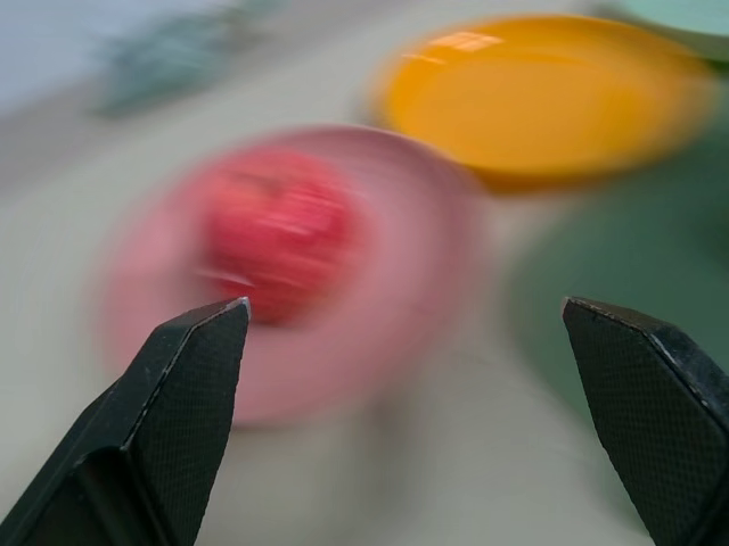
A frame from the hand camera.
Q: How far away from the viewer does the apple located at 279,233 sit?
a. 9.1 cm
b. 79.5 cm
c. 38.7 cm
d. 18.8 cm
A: d
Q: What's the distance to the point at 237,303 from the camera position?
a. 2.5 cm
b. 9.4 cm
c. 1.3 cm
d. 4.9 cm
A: b
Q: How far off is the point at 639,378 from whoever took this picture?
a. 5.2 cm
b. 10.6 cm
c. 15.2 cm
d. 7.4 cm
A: d
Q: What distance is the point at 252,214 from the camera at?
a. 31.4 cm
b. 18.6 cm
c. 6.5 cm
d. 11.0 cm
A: b
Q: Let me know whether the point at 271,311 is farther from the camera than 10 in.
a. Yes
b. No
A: b
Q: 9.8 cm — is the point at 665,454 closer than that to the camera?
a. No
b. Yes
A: b
